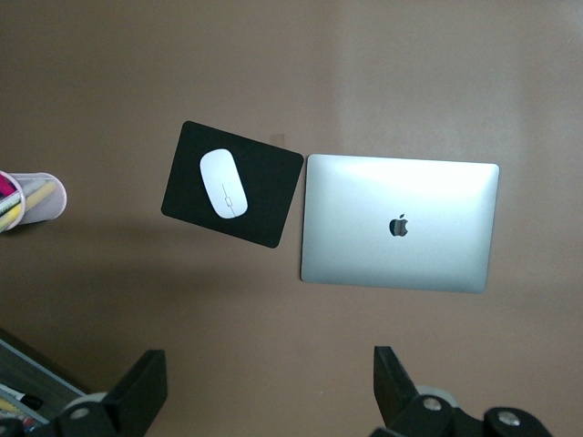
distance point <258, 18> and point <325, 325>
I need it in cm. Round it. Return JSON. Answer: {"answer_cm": 51}
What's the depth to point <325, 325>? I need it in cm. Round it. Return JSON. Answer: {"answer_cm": 60}
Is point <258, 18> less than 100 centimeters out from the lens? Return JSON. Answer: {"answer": true}
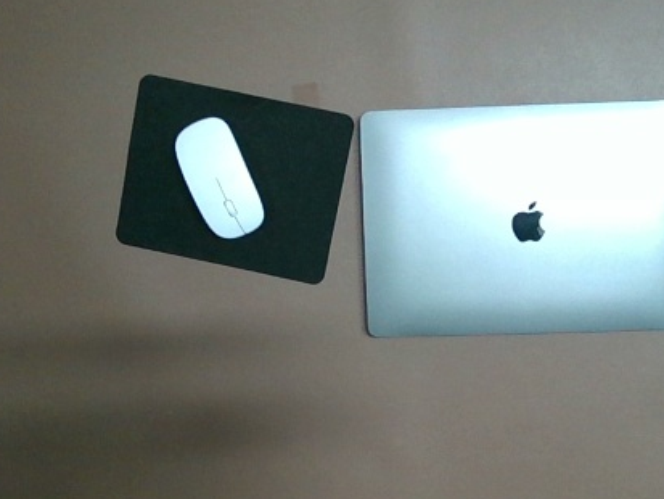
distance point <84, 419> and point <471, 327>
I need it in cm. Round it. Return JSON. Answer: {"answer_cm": 40}
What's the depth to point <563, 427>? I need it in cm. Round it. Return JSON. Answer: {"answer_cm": 59}
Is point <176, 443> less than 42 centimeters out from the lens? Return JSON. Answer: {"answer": false}
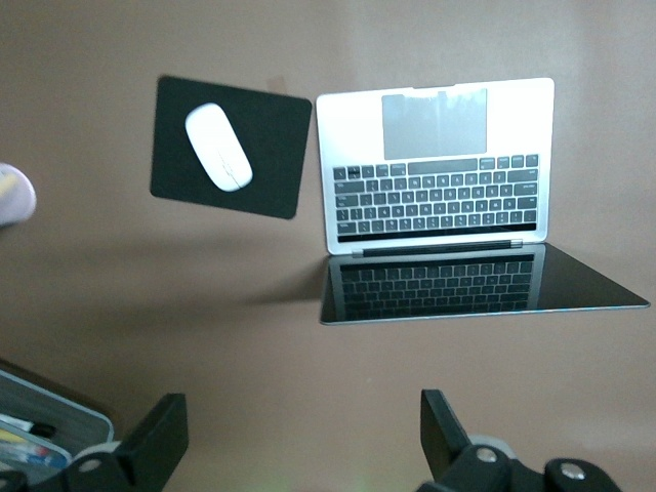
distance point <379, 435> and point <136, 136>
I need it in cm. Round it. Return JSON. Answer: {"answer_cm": 57}
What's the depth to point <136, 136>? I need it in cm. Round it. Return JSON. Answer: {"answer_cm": 53}
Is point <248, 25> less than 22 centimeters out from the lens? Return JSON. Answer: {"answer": false}
